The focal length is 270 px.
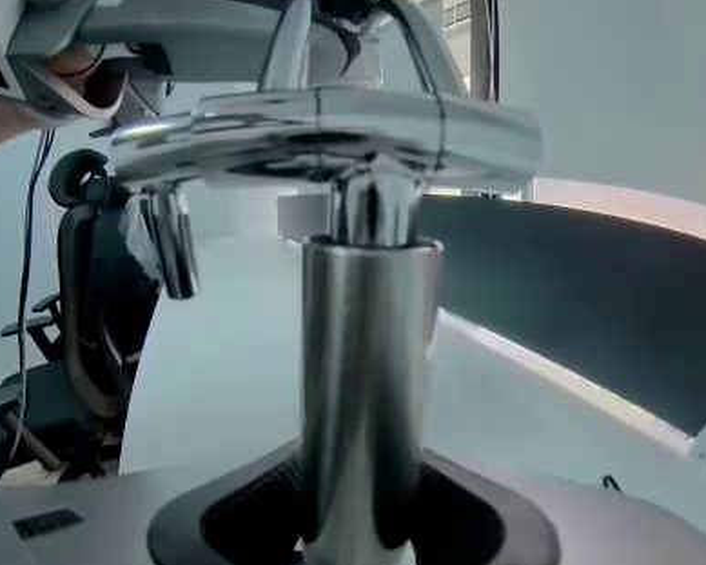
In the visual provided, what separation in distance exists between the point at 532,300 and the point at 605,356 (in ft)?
0.47

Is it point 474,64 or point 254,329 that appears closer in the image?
point 254,329

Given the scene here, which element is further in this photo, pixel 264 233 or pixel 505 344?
pixel 264 233

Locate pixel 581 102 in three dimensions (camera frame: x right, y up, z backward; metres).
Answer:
(0.511, 0.426, -0.459)

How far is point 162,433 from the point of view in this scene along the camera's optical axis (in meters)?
0.24

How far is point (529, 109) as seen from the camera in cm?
57.1

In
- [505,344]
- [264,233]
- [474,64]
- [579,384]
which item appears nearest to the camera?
[579,384]

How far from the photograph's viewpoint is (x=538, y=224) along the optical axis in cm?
38.1

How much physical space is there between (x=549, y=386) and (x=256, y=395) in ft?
1.42

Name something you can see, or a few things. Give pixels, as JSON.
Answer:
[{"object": "polished upright post", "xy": [367, 376]}]

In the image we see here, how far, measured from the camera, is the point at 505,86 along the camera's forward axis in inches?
24.01

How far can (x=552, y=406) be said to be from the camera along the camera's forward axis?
12.16 inches

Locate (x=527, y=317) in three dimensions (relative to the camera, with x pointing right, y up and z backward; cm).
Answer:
(29.5, -5.4, -41.2)

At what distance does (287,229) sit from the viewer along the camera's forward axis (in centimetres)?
150.3

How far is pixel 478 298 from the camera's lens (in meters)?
0.50

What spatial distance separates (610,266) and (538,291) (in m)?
0.12

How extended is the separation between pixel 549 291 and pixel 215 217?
5.904 ft

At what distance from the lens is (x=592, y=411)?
28.6cm
